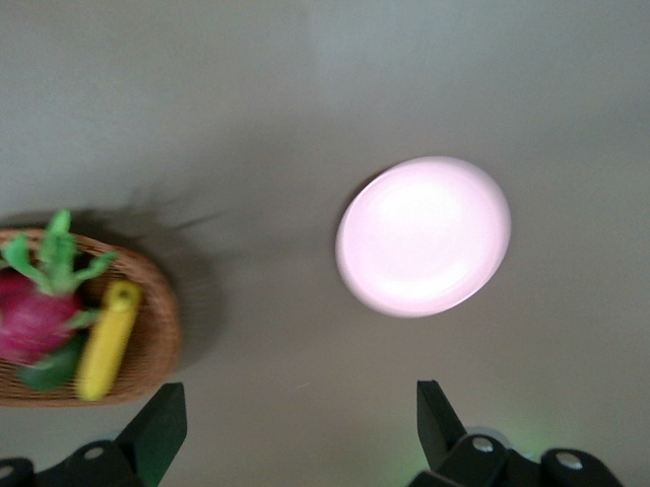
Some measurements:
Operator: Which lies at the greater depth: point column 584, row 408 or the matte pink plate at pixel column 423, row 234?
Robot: point column 584, row 408
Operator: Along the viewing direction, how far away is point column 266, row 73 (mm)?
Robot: 416
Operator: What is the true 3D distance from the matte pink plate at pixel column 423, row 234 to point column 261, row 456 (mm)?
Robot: 448
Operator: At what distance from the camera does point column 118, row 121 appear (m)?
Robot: 0.434
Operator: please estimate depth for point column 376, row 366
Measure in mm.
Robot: 567
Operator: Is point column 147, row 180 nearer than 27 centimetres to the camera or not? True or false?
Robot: false
